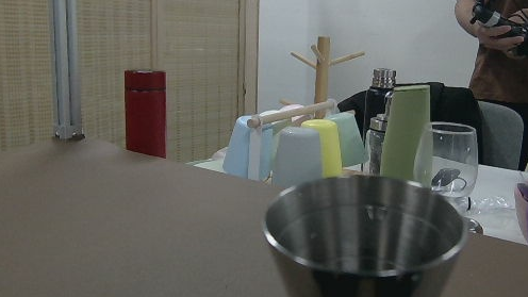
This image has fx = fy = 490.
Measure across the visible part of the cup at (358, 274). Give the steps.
Actual size ≈ 3.6 cm
Edge pixels: (280, 274), (448, 274)
Size in the image = 448 − 280 = 168 px
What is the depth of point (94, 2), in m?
1.384
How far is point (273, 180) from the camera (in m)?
0.708
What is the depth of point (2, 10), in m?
1.136
